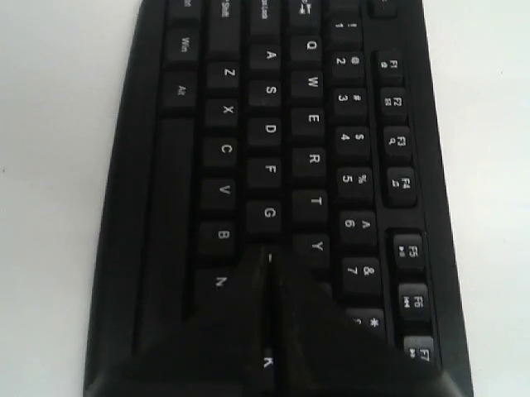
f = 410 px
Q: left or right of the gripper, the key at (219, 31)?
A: Left.
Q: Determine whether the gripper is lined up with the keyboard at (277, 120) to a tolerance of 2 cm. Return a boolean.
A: False
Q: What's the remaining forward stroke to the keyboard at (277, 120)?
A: 7.5 cm.
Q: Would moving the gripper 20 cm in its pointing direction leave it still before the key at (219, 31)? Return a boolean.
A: False
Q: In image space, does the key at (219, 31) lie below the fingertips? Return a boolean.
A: False.
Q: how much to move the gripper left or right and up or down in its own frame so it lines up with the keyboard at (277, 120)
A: Right by 0.5 cm, up by 3.6 cm.
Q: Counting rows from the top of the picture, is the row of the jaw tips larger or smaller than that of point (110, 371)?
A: Smaller.
